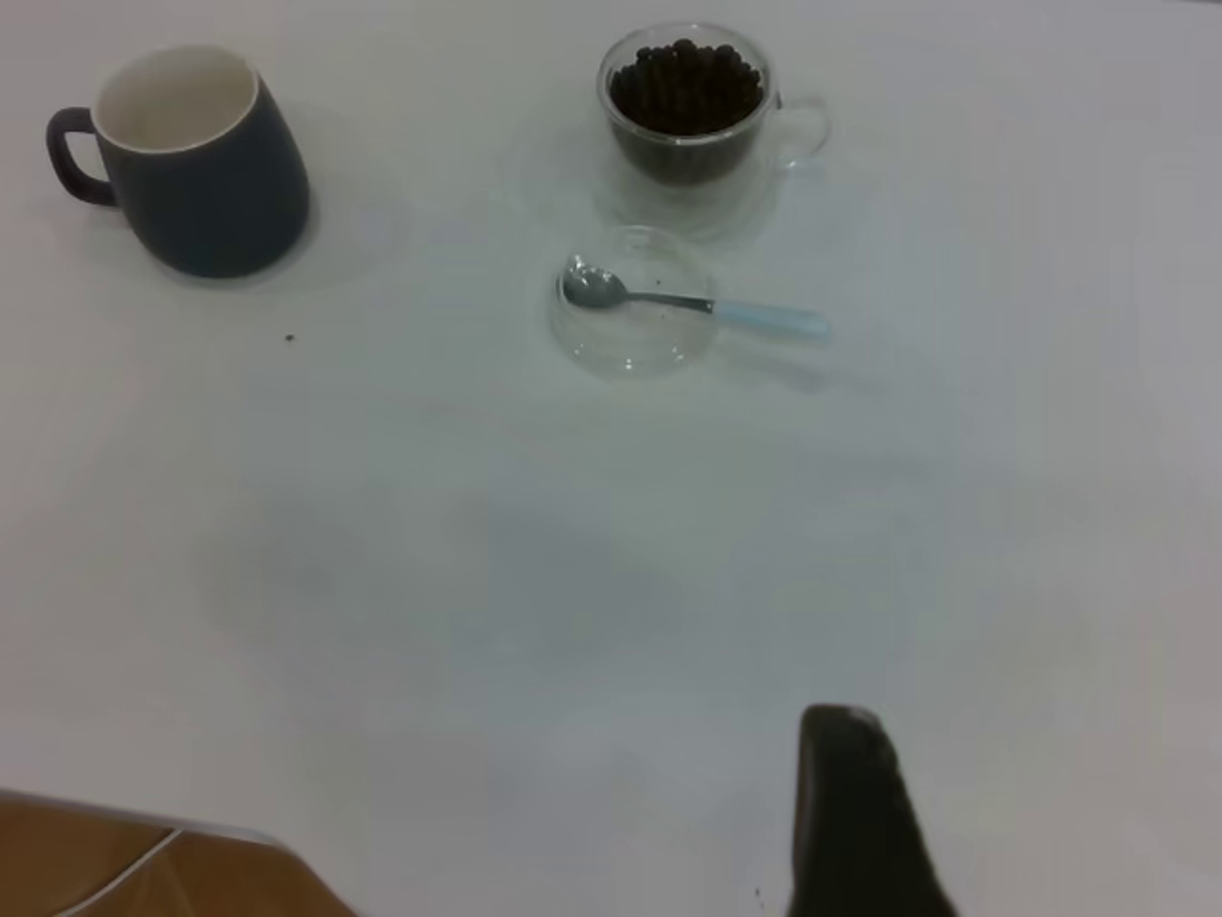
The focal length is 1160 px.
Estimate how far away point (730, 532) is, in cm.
52.0
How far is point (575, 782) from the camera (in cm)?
46.5
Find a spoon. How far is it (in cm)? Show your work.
Pixel: (592, 287)
Opposite edges: (561, 276), (819, 339)
Apparent size = sqrt((819 - 561)^2 + (339 - 276)^2) = 266 px
Actual size ≈ 13.4 cm
Depth = focal length * actual size / apparent size = 1160 * 13.4 / 266 = 58.4 cm
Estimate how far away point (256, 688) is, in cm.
48.8
